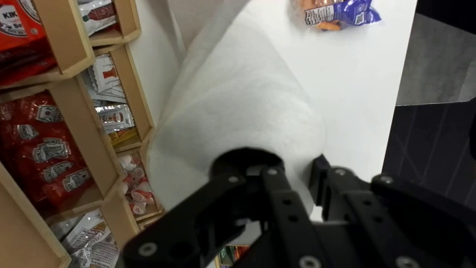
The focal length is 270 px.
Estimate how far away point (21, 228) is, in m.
0.235
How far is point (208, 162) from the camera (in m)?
0.143
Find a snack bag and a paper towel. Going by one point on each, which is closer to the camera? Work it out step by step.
Snack bag: at (326, 14), depth ≈ 34.4 cm
Paper towel: at (238, 106), depth ≈ 13.4 cm
Depths: 13.4 < 34.4
Closer: paper towel
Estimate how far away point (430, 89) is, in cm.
128.5
